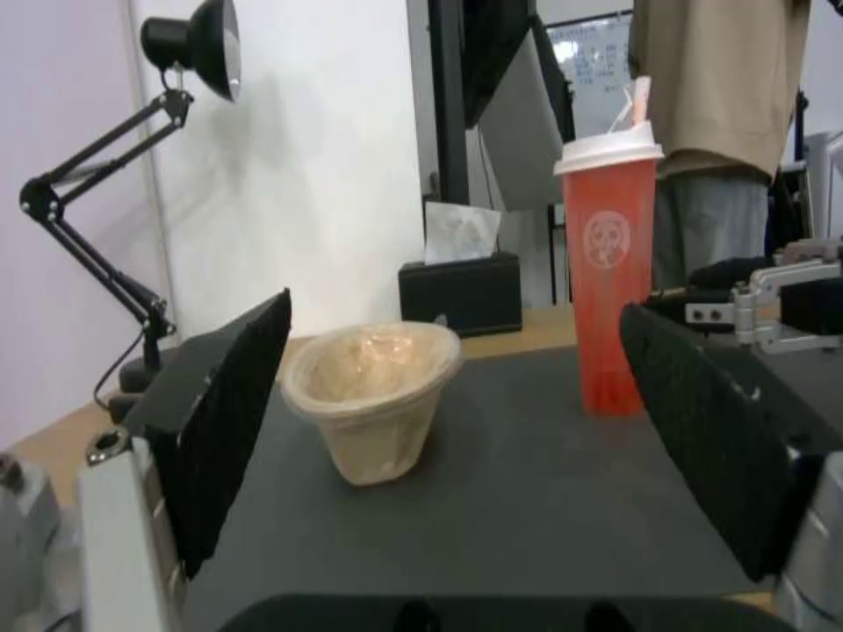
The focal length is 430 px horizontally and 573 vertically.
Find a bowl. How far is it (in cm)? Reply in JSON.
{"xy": [373, 398], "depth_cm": 28.5}
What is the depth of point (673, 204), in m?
1.224
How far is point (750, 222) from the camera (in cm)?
108.9
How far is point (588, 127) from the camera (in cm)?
281.8
